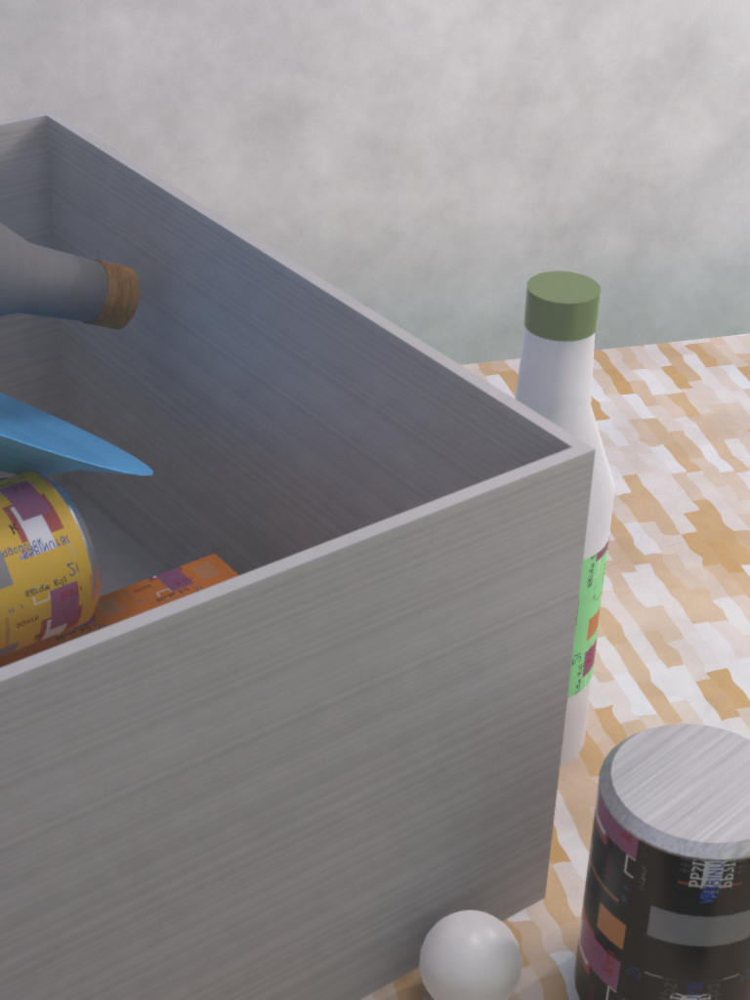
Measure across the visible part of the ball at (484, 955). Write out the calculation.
Real size ~ 3.9 cm
Endpoints: (420, 955), (520, 955)
Size in pixels = 520 - 420 = 100 px
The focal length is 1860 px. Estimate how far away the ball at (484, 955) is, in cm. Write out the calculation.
Depth = focal length * real size / size in pixels = 1860 * 3.9 / 100 = 72.5 cm
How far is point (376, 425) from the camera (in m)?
0.77
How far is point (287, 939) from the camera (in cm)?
68.4
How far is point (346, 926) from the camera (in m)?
0.70
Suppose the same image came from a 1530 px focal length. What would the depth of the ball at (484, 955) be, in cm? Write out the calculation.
Depth = focal length * real size / size in pixels = 1530 * 3.9 / 100 = 59.7 cm
